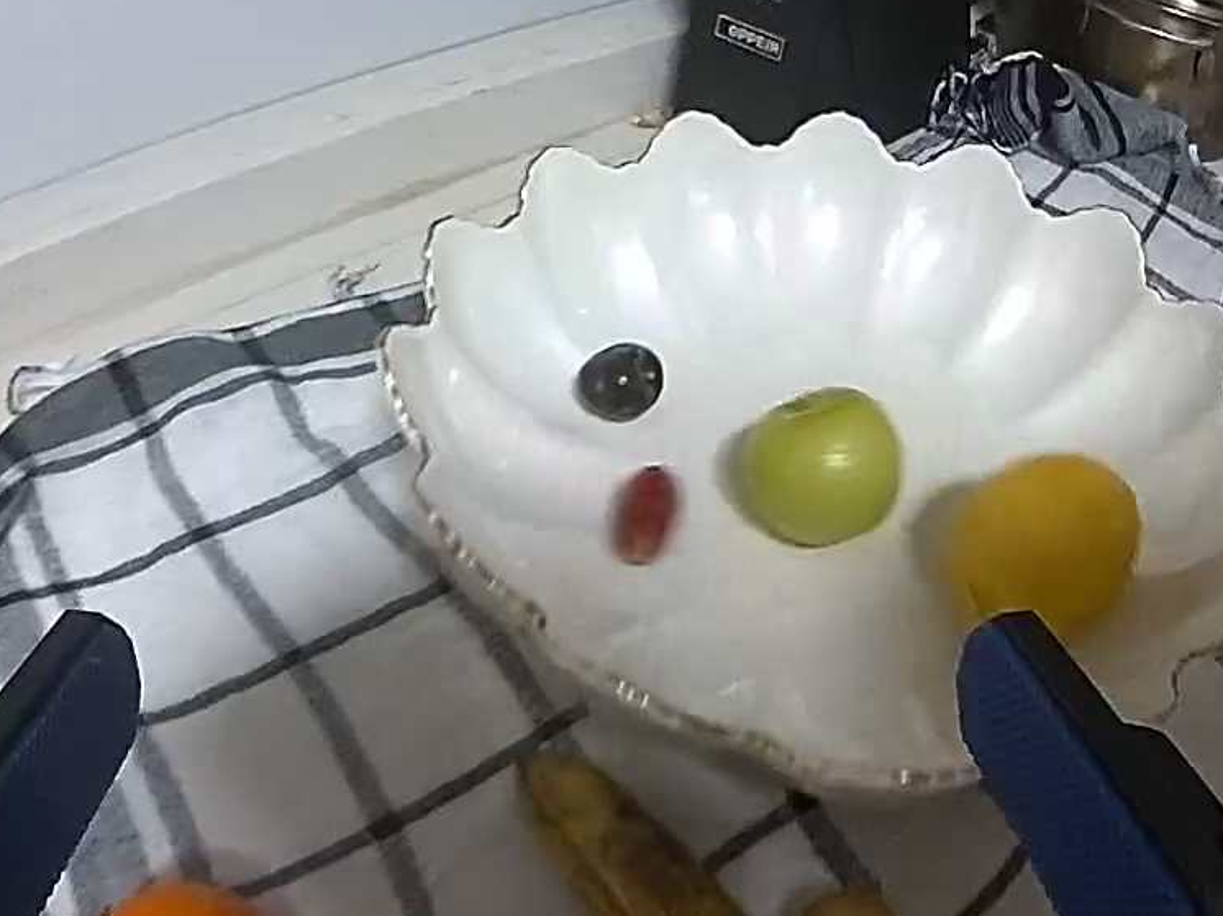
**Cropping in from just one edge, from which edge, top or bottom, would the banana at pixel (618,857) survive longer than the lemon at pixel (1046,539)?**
Top.

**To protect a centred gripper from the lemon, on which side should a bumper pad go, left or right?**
Right.

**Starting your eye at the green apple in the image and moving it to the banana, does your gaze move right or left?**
Left.

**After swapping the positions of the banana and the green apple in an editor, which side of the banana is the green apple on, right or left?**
Left.

